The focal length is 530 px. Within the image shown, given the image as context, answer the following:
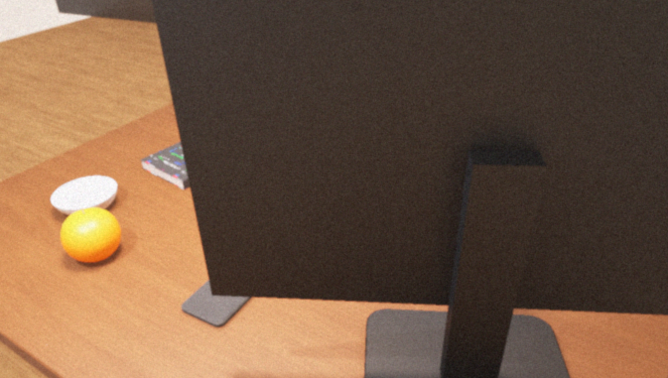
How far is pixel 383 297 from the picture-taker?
531mm

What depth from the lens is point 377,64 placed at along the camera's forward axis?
40.6 cm

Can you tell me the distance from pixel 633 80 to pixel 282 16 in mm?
262

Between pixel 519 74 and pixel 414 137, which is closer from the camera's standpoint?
pixel 519 74

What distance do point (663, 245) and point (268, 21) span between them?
388 millimetres

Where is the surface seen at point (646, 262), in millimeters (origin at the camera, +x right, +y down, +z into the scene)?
(281, 66, 483)

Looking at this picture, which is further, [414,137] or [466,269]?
[466,269]

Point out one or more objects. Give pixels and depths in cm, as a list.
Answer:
- bowl (84, 194): 90.7 cm
- monitor (444, 165): 44.7 cm

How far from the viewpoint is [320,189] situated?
0.469 metres

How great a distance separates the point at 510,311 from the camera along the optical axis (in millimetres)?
492

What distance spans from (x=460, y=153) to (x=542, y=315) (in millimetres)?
325

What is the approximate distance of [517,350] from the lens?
598 mm

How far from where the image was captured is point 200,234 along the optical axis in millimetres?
507

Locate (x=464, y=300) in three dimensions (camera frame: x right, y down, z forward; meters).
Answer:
(0.120, 0.103, 0.490)

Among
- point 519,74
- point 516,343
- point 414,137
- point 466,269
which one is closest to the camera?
point 519,74

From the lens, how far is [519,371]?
1.882 ft

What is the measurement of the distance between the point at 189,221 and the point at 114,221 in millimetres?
122

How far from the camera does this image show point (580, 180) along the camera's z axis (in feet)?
1.458
